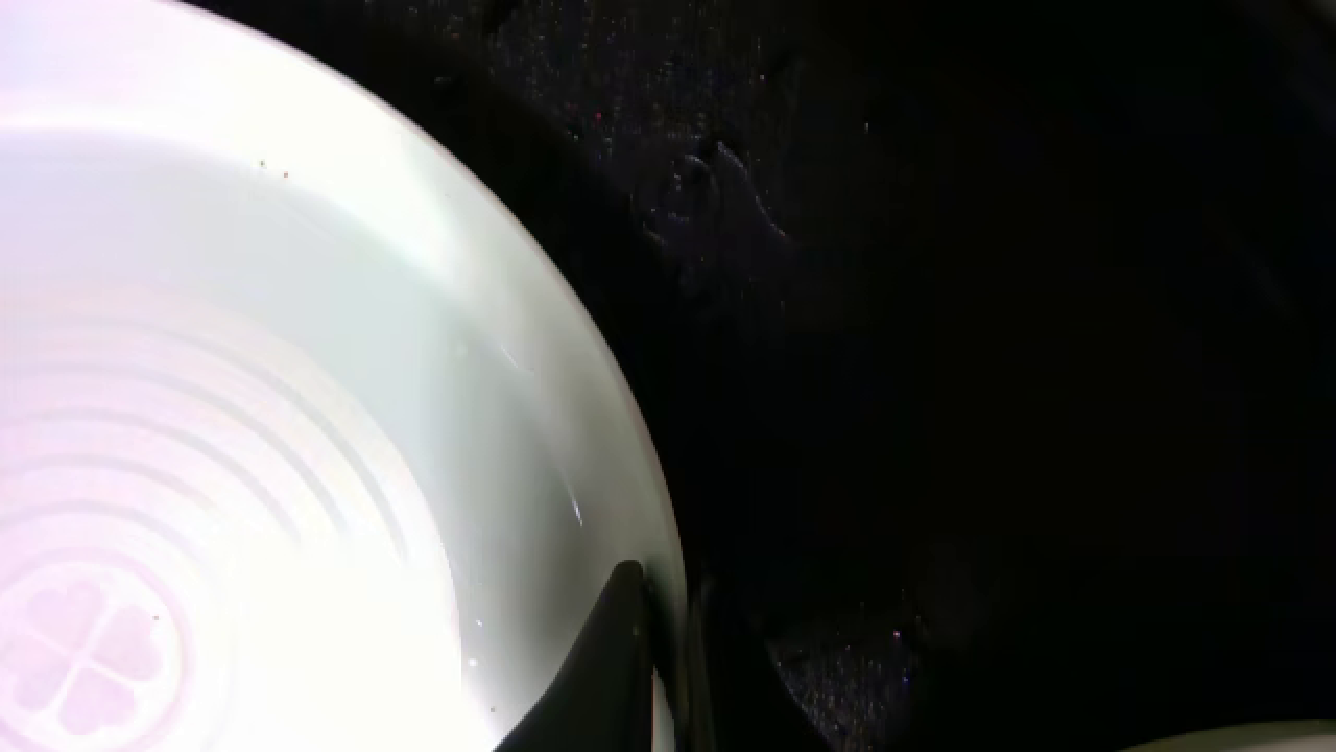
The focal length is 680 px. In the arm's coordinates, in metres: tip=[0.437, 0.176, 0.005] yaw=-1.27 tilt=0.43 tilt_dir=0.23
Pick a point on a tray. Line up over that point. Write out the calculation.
Tray: pixel (1003, 314)
Spot straight below the gripper: (658, 594)
Gap right in the picture: about 0.053 m
Gap up in the picture: about 0.044 m
Picture right, in the arm's axes = (cos(yaw), sin(yaw)) = (cos(-1.27), sin(-1.27)) = (0.296, -0.955)
Picture up, in the arm's axes = (-sin(yaw), cos(yaw)) = (0.955, 0.296)
Move = gap right * picture right + gap up * picture up = 0.053 * (0.296, -0.955) + 0.044 * (0.955, 0.296) = (0.058, -0.038) m
New position = tip + move = (0.437, 0.176) + (0.058, -0.038) = (0.495, 0.138) m
Length of the move = sqrt(0.058^2 + (-0.038)^2) = 0.069 m
Already lined up (within 0.02 m)? 0.069 >= 0.02, so no
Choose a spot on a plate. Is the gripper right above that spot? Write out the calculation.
Plate: pixel (249, 418)
Spot straight below the gripper: (658, 594)
Gap right in the picture: about -0.064 m
Gap up in the picture: about 0.028 m
Picture right, in the arm's axes = (cos(yaw), sin(yaw)) = (cos(-1.27), sin(-1.27)) = (0.296, -0.955)
Picture up, in the arm's axes = (-sin(yaw), cos(yaw)) = (0.955, 0.296)
Move = gap right * picture right + gap up * picture up = -0.064 * (0.296, -0.955) + 0.028 * (0.955, 0.296) = (0.008, 0.069) m
New position = tip + move = (0.437, 0.176) + (0.008, 0.069) = (0.445, 0.245) m
Length of the move = sqrt(0.008^2 + 0.069^2) = 0.069 m
Lined up (within 0.02 m)? 0.069 >= 0.02, so no
